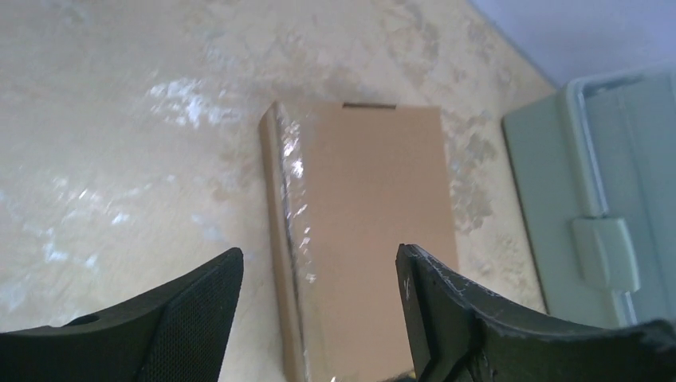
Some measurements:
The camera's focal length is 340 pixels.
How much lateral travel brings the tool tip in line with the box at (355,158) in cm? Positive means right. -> 2.0
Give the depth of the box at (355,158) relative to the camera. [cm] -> 31.2
